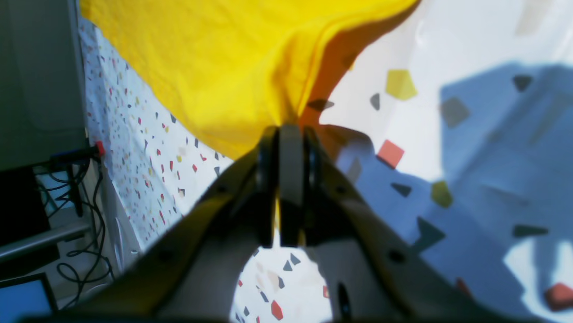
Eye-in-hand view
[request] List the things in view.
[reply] A yellow cloth, a dark gripper, a speckled white surface, black cables and some black equipment.
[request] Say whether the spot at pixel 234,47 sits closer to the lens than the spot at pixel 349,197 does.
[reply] No.
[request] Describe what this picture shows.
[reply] A dark gripper reaches down to a yellow cloth on a white surface speckled with colourful chips, with black equipment and cables off to the left.
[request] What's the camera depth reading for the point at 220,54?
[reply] 182 mm, roughly.
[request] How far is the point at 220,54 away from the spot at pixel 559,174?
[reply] About 173 mm, straight-line.
